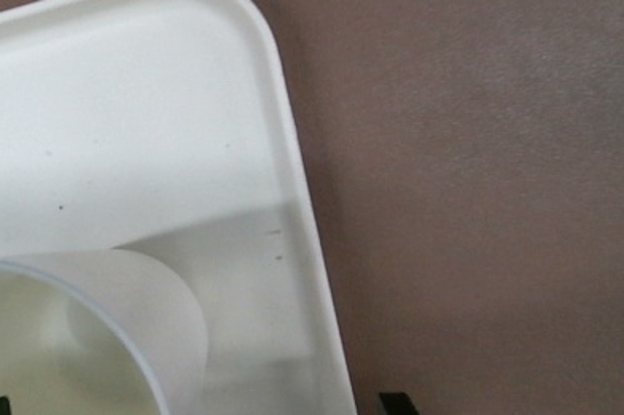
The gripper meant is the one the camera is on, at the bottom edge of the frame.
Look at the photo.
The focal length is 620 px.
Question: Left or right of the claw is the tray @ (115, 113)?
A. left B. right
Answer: A

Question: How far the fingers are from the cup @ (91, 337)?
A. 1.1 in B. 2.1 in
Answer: B

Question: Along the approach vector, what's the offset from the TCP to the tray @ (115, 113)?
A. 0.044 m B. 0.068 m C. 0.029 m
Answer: A

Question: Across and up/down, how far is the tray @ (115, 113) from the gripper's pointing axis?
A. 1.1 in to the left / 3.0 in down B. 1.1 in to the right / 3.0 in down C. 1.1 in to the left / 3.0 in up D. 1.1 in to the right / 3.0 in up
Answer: C

